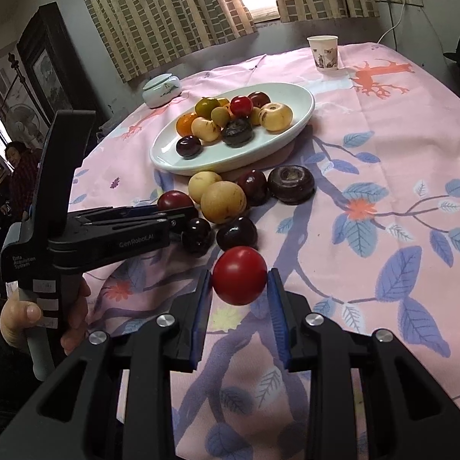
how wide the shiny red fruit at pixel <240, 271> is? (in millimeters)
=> 32 mm.
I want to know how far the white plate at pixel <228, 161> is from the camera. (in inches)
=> 9.4 in.
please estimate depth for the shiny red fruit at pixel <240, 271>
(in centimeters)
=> 11.6 cm.
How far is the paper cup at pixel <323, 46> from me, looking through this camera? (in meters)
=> 0.391 m.
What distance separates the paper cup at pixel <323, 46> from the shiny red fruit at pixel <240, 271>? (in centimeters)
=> 52.1 cm.
